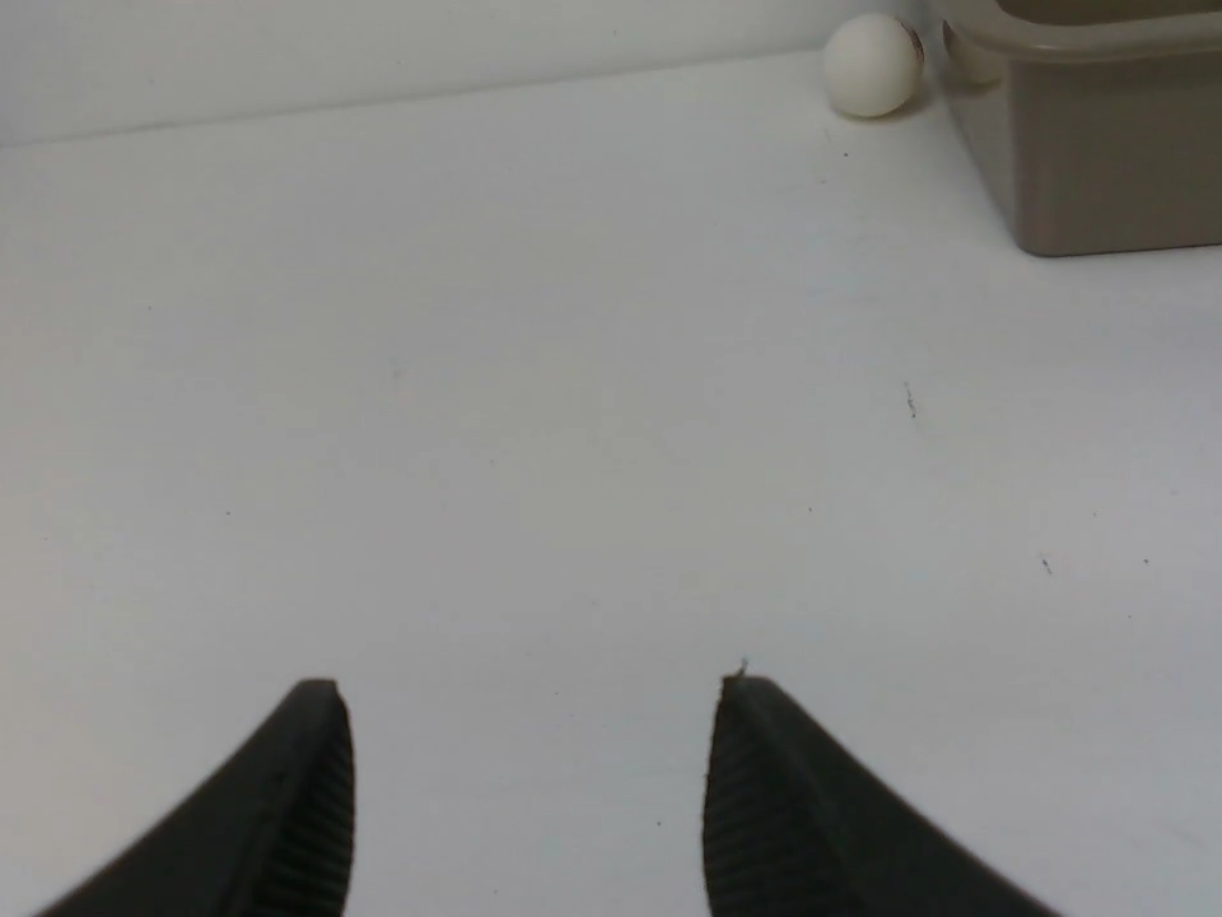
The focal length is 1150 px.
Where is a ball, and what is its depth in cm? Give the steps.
Position in the image: (871, 52)
Endpoints: (822, 64), (922, 64)
Size in the image = 922 - 822 = 100 px
Physical size ≈ 4.0 cm
Distance = focal length × physical size / size in the image = 1150 × 4.0 / 100 = 46.0 cm
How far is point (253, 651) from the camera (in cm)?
32.1
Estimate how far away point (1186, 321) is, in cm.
37.0
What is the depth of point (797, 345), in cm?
39.0
